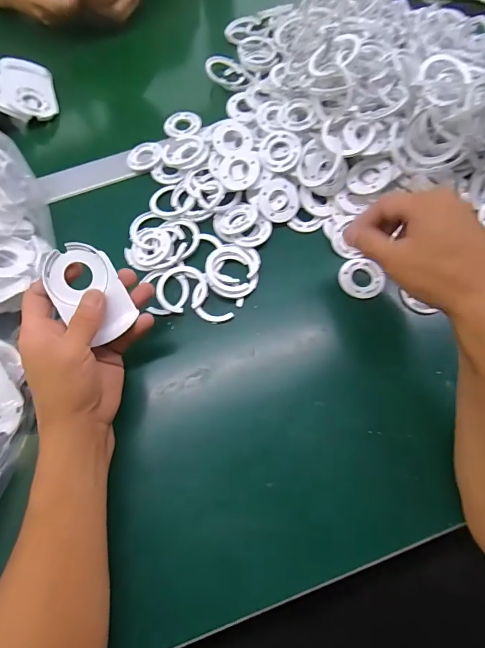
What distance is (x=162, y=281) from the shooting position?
36.7cm

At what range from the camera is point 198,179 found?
0.404m

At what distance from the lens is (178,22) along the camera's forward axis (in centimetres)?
85.4

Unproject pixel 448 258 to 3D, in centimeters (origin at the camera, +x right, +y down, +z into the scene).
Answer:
(13.8, -4.4, 23.9)

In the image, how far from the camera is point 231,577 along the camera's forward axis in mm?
326

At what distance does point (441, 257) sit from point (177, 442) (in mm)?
283

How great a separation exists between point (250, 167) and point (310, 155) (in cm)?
6.5

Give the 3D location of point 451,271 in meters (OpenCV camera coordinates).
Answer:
(0.139, -0.035, 0.238)

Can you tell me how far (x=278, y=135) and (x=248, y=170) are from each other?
0.164 ft

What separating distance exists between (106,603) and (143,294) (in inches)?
9.38

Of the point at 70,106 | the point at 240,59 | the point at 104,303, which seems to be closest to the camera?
the point at 104,303

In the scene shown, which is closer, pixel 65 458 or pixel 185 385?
pixel 65 458

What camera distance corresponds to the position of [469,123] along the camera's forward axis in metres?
0.315

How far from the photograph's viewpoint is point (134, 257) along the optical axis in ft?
1.232

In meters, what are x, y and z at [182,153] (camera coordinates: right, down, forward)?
(-0.069, -0.197, 0.414)

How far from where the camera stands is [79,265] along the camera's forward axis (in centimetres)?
30.7

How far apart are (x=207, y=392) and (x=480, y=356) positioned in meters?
0.244

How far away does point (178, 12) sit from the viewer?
840mm

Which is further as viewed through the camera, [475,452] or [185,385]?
[185,385]

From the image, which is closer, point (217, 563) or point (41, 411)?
point (41, 411)

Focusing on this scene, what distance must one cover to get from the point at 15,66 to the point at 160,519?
55.3 centimetres

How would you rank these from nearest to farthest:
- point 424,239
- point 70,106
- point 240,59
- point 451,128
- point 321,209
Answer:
point 424,239 → point 451,128 → point 321,209 → point 240,59 → point 70,106

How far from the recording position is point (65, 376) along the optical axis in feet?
0.858
